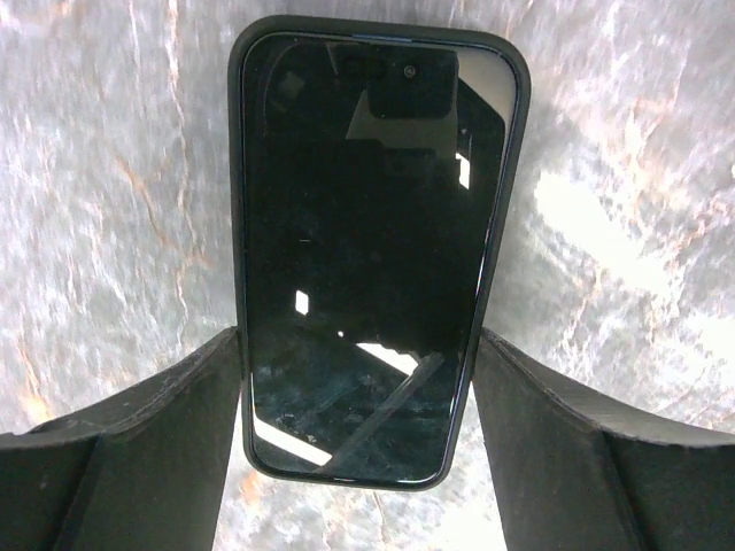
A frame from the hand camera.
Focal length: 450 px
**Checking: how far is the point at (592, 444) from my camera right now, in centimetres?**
It's 7.0 centimetres away.

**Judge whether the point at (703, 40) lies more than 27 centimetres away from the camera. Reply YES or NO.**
NO

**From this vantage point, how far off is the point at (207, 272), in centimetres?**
15.6 centimetres from the camera.

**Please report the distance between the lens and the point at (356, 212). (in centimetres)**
The point at (356, 212) sits about 12.5 centimetres away.

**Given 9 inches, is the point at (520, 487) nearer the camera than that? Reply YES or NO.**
YES

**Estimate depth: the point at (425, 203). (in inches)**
About 4.8 inches.

